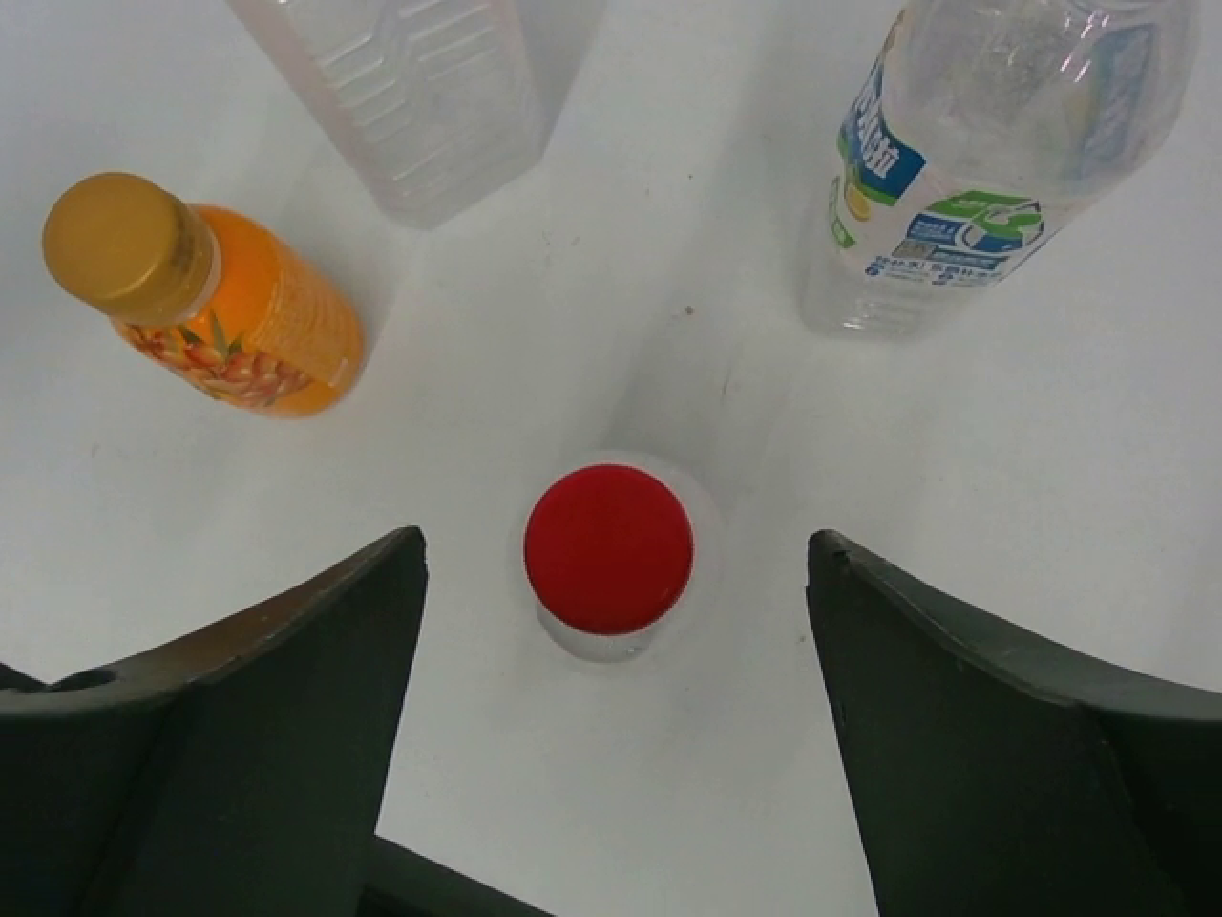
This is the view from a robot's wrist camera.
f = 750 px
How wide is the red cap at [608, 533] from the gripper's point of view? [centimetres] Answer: The span of the red cap at [608, 533] from edge to edge is 3.1 cm.
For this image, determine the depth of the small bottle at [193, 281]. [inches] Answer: Relative to the camera, the small bottle at [193, 281] sits at a depth of 8.7 in.
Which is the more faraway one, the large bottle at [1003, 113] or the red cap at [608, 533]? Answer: Of the large bottle at [1003, 113] and the red cap at [608, 533], the one farther from the camera is the large bottle.
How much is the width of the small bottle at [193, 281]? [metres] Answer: The real width of the small bottle at [193, 281] is roughly 0.054 m.
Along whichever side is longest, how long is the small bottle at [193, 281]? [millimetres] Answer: The true length of the small bottle at [193, 281], not its pixel size, is 120 mm.
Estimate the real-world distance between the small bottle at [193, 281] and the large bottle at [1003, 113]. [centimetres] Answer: Taking depth into account, the small bottle at [193, 281] and the large bottle at [1003, 113] are 22.3 cm apart.
